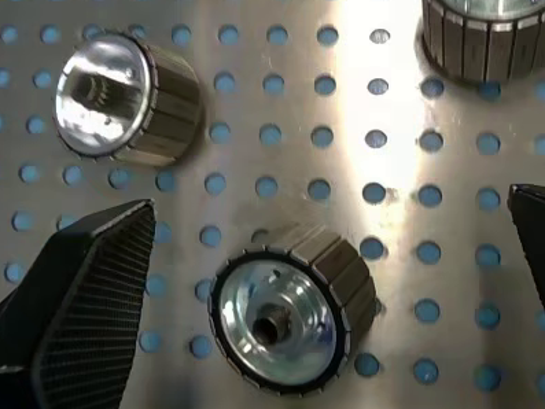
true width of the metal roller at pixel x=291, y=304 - 3.8 cm
